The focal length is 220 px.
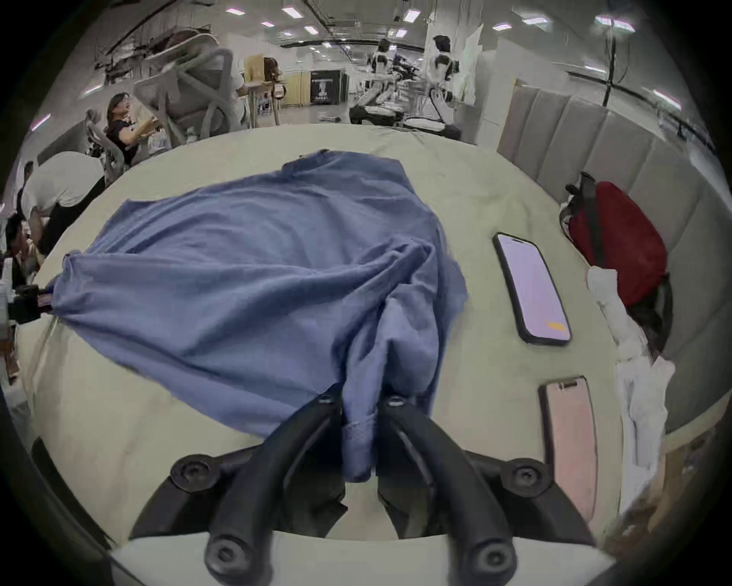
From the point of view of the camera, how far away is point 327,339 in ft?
0.415

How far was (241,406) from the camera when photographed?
0.341 ft

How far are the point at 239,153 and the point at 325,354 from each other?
58.1cm

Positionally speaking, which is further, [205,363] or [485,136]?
[485,136]

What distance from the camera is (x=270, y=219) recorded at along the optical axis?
0.210 metres

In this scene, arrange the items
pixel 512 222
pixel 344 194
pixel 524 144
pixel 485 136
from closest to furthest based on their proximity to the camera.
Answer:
1. pixel 344 194
2. pixel 512 222
3. pixel 524 144
4. pixel 485 136

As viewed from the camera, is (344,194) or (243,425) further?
(344,194)

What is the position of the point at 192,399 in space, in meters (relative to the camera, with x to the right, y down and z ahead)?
(-0.118, 0.072, 0.105)

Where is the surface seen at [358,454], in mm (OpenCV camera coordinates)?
(-3, 68, 75)

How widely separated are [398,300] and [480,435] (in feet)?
0.369

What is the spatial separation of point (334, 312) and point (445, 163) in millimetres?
465

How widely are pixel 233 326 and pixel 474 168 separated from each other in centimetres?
58.2

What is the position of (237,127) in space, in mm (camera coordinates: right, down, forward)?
(-688, -886, 801)

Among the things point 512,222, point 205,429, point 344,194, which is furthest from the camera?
point 512,222

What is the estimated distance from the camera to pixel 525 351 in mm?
156

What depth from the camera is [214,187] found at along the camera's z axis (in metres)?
0.257

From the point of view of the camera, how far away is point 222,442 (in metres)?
0.097

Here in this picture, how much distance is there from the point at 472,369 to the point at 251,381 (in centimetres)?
15.4

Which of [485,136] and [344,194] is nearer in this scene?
[344,194]

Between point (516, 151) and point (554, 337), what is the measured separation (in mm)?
777

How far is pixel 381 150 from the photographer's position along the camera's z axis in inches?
16.93

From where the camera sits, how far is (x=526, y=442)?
0.108 m

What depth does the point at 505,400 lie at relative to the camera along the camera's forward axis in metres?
0.130
